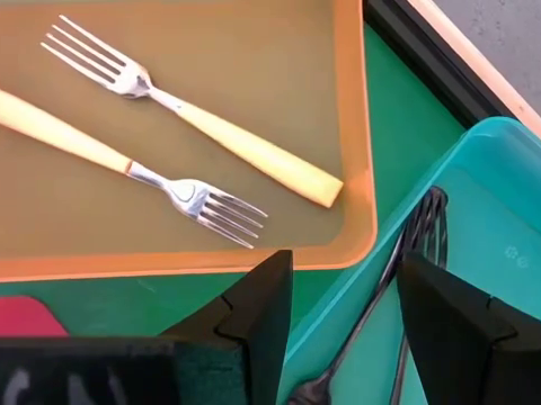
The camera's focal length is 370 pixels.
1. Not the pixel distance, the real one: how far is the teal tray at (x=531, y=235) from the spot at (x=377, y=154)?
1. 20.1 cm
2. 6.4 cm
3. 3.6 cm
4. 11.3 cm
4
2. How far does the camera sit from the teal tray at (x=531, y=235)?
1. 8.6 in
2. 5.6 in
1
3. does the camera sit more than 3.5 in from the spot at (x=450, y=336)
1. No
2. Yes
1
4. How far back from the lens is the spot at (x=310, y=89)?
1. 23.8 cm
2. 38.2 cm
1
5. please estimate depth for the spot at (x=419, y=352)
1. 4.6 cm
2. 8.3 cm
2
